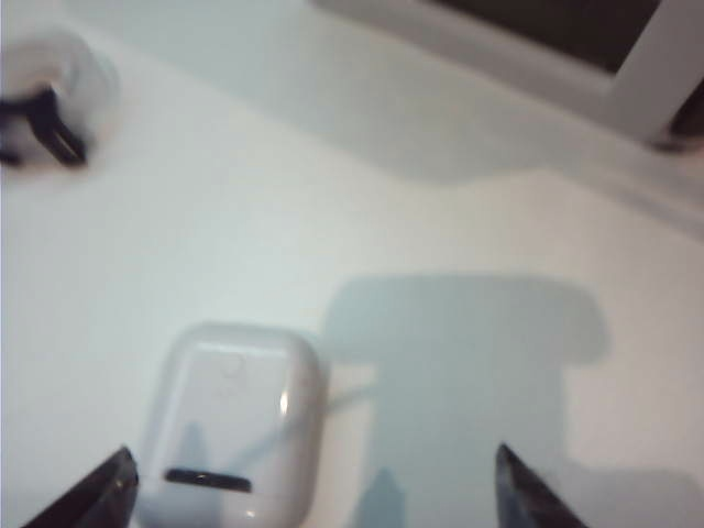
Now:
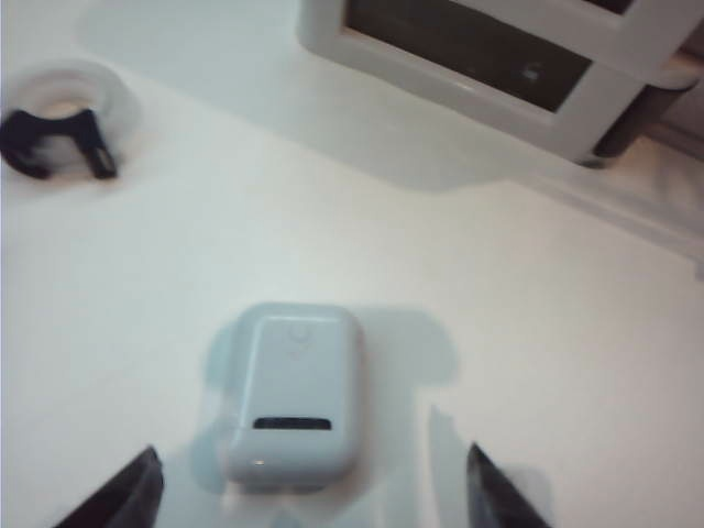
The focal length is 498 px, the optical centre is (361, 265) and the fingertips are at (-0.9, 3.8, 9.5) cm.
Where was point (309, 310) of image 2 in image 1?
[252, 337]
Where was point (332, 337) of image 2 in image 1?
[268, 375]
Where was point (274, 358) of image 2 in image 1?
[198, 396]
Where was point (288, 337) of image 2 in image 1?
[218, 373]
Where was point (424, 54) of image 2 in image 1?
[452, 4]
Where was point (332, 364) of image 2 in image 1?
[264, 410]
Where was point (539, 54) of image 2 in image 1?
out of view
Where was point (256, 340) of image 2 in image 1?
[182, 375]
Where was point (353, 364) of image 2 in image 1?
[289, 412]
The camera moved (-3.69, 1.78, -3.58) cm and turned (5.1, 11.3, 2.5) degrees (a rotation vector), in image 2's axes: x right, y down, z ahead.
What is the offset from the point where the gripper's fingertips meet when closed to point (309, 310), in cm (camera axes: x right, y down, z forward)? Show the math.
Same point in image 1: (252, 337)
Lens distortion: small
With the camera's turn undone = (252, 337) rotated by (-5.1, -11.3, -2.5) degrees = (144, 397)
Shift in x = 144 - 309 = -165 px
Pixels from centre = 144 - 361 = -217 px
Depth = (focal length * move right - pixels from centre * move ahead) / shift = (498 * (-3.69) - (-217) * (-3.58)) / (-165) = (-1837.62 - 776.86) / (-165) = -2614.48 / (-165) = 15.8 cm
Right of the camera = (x - centre x) * depth / focal length = (309 - 361) * 15.8 / 498 = -1.6 cm
Down from the camera = (y - centre y) * depth / focal length = (310 - 265) * 15.8 / 498 = 1.4 cm
Offset = (right, down, depth) - fingertips = (-1.6, 1.4, 15.8) - (-0.9, 3.8, 9.5) = (-0.7, -2.4, 6.3) cm
Between the fingers? no
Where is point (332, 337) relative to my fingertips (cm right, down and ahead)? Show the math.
Same point in image 1: (268, 375)
Lens distortion: small
With the camera's turn undone = (268, 375) rotated by (-5.1, -11.3, -2.5) degrees = (164, 437)
Shift in x = 164 - 332 = -168 px
Pixels from centre = 164 - 361 = -197 px
Depth = (focal length * move right - pixels from centre * move ahead) / shift = (498 * (-3.69) - (-197) * (-3.58)) / (-168) = (-1837.62 - 705.26) / (-168) = -2542.88 / (-168) = 15.1 cm
Right of the camera = (x - centre x) * depth / focal length = (332 - 361) * 15.1 / 498 = -0.9 cm
Down from the camera = (y - centre y) * depth / focal length = (337 - 265) * 15.1 / 498 = 2.2 cm
Offset = (right, down, depth) - fingertips = (-0.9, 2.2, 15.1) - (-0.9, 3.8, 9.5) = (0.0, -1.6, 5.6) cm
Between the fingers? no
